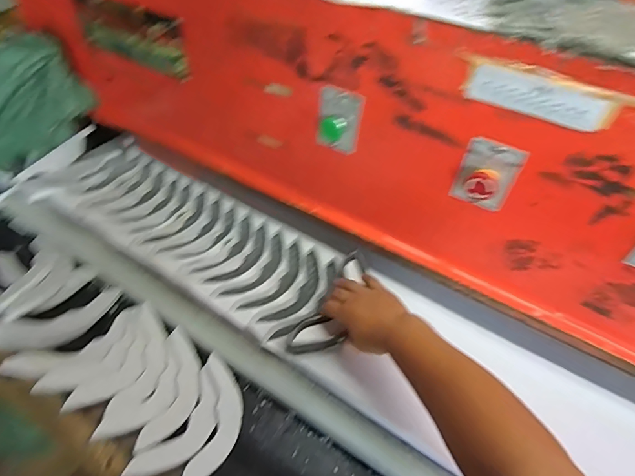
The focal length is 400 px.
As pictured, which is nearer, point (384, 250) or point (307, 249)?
point (384, 250)

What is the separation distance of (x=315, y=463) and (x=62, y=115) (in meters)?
0.854

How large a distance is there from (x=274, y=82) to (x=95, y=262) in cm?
44.1

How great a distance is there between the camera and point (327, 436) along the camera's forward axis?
56.1 centimetres

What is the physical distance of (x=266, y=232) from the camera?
76.3cm

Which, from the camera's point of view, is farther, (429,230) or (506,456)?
(429,230)

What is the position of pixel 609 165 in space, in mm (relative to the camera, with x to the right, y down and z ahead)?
(309, -77, 445)

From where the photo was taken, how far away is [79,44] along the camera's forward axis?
85.5 centimetres

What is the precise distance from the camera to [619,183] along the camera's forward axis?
45.1 cm

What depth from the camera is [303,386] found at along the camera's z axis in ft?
1.910

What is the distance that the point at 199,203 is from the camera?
2.642 feet

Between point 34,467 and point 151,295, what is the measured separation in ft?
3.406

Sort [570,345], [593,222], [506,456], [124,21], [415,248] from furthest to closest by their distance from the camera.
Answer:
1. [124,21]
2. [415,248]
3. [570,345]
4. [593,222]
5. [506,456]

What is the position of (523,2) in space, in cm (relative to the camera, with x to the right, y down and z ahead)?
(23.3, -26.7, 47.4)

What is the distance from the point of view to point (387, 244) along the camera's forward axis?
2.293ft

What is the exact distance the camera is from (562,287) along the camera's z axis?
22.54 inches

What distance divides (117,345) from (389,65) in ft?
1.807

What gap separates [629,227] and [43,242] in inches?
35.42

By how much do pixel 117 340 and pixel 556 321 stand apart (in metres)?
0.648

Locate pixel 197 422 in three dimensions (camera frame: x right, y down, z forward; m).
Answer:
(-0.162, 0.248, 0.527)

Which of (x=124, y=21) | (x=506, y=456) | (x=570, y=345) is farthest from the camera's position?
(x=124, y=21)

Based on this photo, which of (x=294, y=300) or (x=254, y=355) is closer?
(x=254, y=355)

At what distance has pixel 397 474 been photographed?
1.736ft
